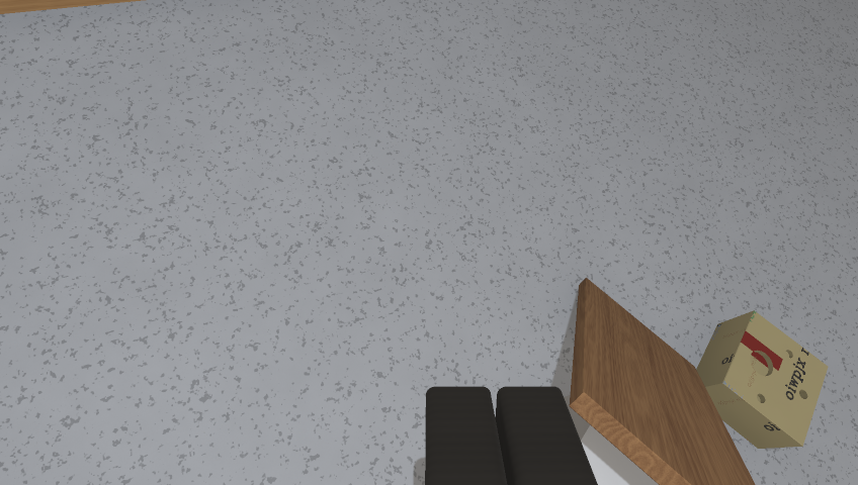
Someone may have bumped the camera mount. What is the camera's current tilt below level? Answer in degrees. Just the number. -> 62
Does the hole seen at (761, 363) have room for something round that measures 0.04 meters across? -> No
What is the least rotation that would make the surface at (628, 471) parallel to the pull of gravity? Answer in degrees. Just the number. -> 90
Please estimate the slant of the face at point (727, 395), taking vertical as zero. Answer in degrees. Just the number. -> 1
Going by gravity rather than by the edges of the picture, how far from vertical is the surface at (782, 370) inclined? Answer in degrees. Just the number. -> 90
